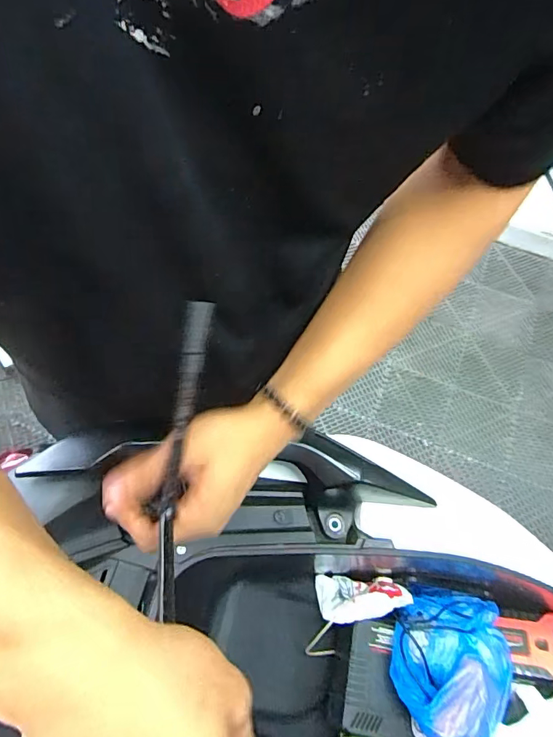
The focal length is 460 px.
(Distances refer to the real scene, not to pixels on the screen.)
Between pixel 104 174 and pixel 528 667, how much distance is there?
2.336 ft

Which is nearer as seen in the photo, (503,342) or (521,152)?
(521,152)

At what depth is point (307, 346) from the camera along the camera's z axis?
35.3 centimetres

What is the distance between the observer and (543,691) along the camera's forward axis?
1.874 ft

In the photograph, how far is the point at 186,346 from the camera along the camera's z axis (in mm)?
304

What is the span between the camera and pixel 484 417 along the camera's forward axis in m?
1.350

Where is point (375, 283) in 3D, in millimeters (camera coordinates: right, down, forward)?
(71, -61, 330)

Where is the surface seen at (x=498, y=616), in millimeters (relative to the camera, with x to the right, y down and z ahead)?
(287, 321, 596)

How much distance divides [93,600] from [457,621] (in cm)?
57.2

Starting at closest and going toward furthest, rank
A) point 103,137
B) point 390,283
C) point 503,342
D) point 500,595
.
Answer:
point 103,137 → point 390,283 → point 500,595 → point 503,342

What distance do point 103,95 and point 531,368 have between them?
1.491 meters

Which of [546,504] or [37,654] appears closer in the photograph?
[37,654]

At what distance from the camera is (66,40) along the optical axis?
0.161 metres

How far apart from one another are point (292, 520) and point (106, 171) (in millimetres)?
367

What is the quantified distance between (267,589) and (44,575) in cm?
45.5

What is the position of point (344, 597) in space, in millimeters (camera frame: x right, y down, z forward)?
(86, 289, 581)

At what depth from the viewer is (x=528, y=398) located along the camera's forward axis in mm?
1366

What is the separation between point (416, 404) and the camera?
4.480ft

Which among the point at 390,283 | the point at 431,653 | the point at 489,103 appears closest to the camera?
the point at 489,103

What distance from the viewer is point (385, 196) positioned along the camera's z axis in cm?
31.2

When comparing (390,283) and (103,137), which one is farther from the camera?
(390,283)

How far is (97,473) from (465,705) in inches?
18.54

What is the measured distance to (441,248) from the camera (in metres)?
0.309
